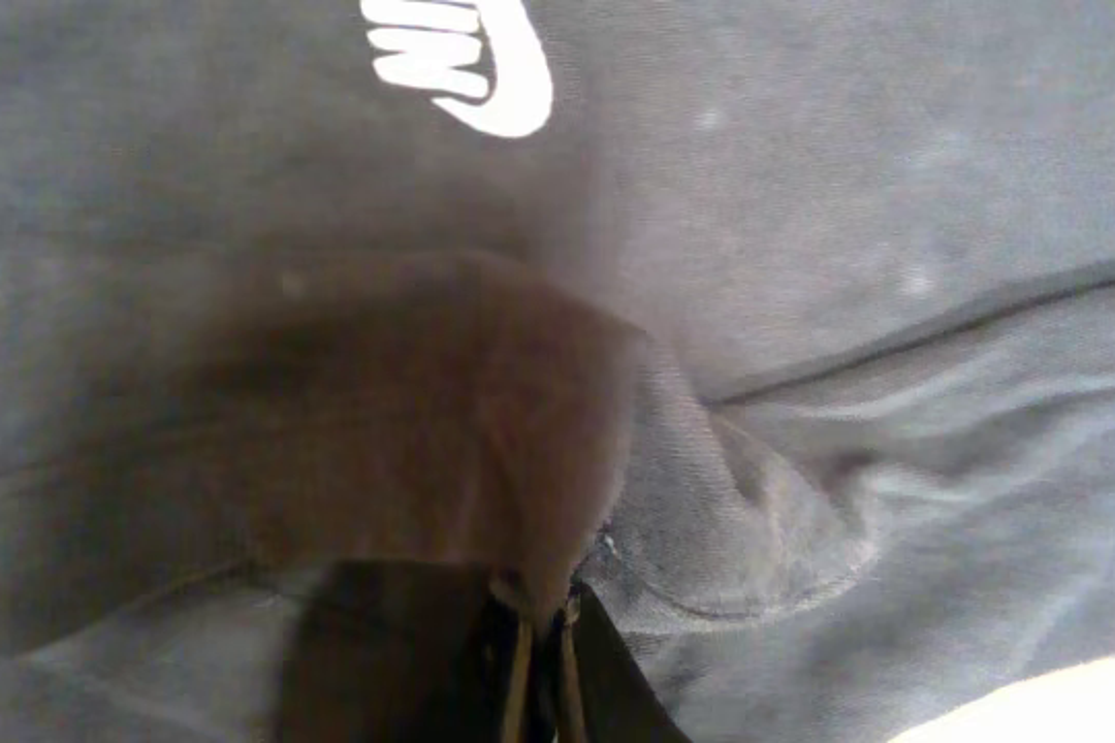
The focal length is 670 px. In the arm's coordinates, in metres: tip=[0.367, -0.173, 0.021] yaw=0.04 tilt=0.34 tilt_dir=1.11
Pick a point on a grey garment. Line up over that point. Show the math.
Grey garment: at (824, 178)
Where the gripper would land: (524, 548)
Offset right in the picture ≈ 0.055 m
Offset up in the picture ≈ 0.064 m
Picture right, in the arm's axes = (cos(yaw), sin(yaw)) = (cos(0.04), sin(0.04)) = (0.999, 0.040)
Picture up, in the arm's axes = (-sin(yaw), cos(yaw)) = (-0.040, 0.999)
Move = offset right × picture right + offset up × picture up = 0.055 × (0.999, 0.040) + 0.064 × (-0.040, 0.999) = (0.052, 0.066) m
Goal = tip + move = (0.367, -0.173) + (0.052, 0.066) = (0.419, -0.107) m
Distance to move = √(0.052² + 0.066²) = 0.084 m
Lined up before the move (within 0.02 m)? 0.084 ≥ 0.02, so no
